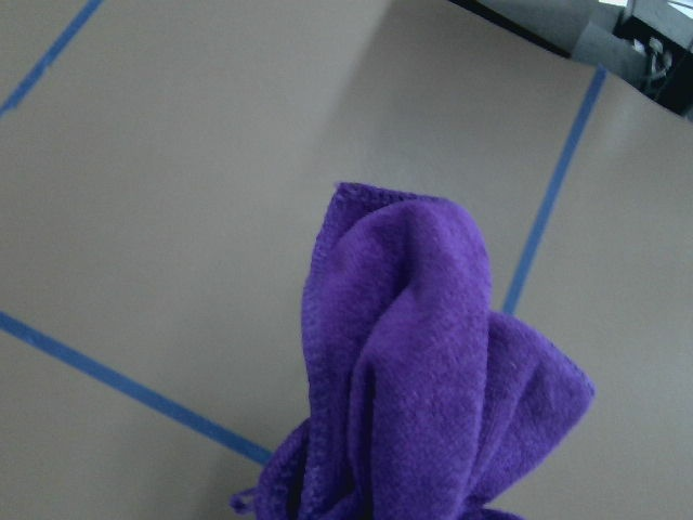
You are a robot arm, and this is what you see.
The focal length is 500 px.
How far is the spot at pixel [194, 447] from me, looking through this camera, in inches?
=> The camera is 12.9 in from the spot at pixel [194, 447].
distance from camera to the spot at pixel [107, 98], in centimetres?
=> Approximately 38.5 cm.
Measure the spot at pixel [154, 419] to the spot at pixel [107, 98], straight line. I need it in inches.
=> I'd say 9.6 in.
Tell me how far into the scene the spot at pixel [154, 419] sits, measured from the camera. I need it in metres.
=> 0.330 m.
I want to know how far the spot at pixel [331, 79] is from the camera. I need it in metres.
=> Roughly 0.413 m.
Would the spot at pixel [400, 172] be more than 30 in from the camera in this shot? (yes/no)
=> No
